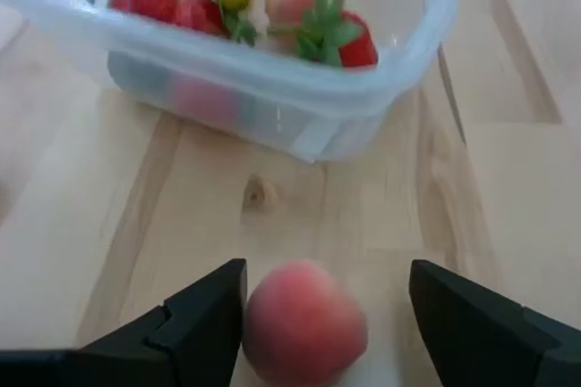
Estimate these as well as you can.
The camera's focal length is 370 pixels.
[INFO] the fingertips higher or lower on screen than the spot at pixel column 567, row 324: higher
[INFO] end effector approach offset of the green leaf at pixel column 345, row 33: 0.069 m
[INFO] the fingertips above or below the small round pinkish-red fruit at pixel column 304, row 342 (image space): above
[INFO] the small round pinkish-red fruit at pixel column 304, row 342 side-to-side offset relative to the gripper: left by 0.008 m
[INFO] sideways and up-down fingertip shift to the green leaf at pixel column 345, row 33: right by 0.009 m / up by 0.071 m
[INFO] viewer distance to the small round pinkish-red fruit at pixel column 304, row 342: 0.089 m
